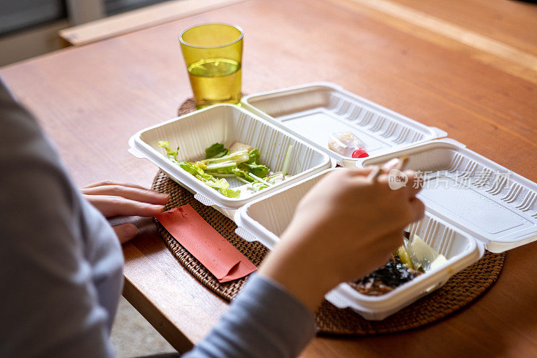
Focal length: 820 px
Could you tell me how far apart the yellow drinking glass located at 213,62 and the container lid located at 338,118 really are?
A) 4in
B) 6in
B

The yellow drinking glass located at 213,62 — depth?
A) 23in
B) 37in
B

The point at 92,70 is how far from the round rattan mat located at 327,311?
A) 10in
B) 22in
C) 47in
B

Is it the case that the round rattan mat located at 327,311 is closer to the camera than the container lid located at 338,118?
A) Yes
B) No
A

